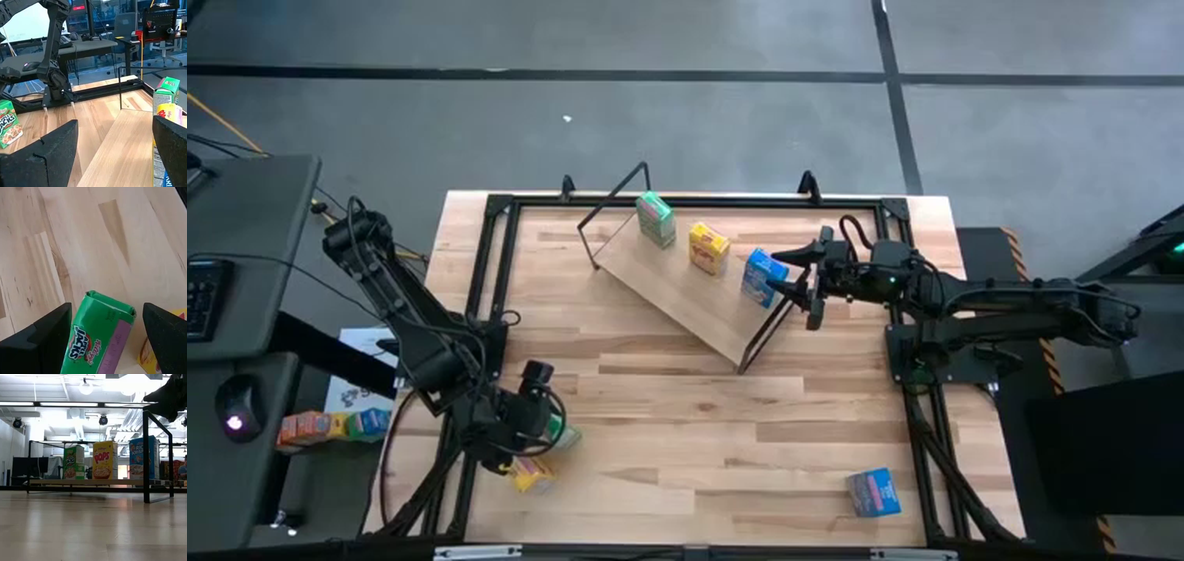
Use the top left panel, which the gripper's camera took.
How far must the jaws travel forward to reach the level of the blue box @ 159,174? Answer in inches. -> 4.0 in.
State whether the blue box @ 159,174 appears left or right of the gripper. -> Right.
